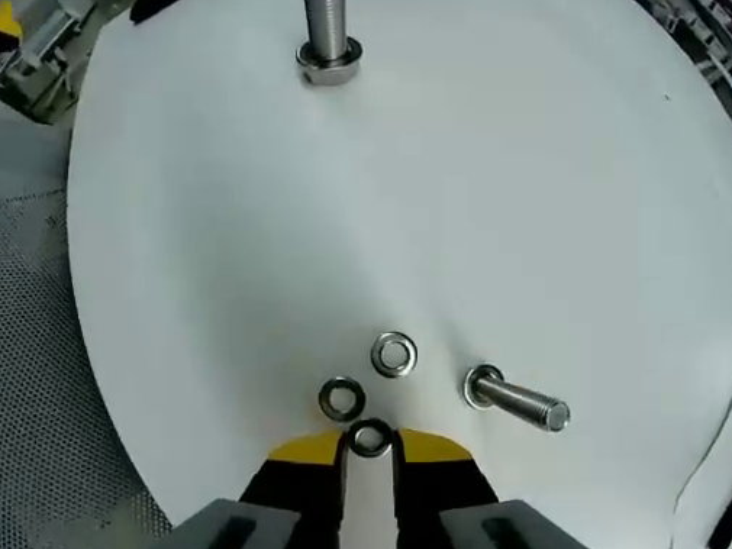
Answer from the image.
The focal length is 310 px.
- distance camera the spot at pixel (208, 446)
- 0.114 m
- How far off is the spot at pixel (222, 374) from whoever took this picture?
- 0.121 m
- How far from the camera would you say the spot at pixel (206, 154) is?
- 0.141 m
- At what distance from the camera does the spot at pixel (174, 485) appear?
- 0.108 m
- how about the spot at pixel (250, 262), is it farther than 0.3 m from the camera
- no
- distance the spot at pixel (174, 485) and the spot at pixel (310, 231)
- 0.151 m
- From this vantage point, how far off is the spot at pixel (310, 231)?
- 0.133 m
